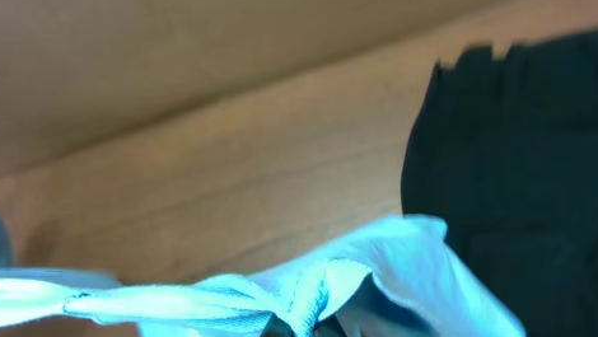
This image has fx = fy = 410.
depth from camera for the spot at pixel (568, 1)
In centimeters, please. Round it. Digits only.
60

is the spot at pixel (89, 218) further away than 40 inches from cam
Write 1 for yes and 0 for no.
0

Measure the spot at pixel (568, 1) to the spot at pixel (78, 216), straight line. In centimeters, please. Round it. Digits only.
84

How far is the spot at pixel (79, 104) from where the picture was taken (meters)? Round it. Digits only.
0.66

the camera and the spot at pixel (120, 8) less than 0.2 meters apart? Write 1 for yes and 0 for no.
0

